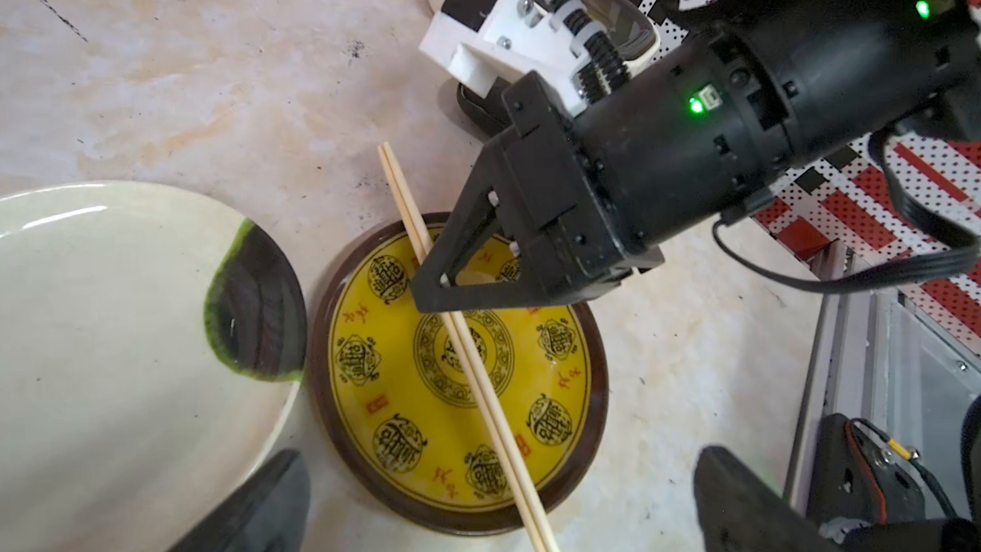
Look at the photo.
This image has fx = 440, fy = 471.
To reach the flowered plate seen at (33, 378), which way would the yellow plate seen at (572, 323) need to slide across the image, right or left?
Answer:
Left
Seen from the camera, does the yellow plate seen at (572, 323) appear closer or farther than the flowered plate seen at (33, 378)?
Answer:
Farther
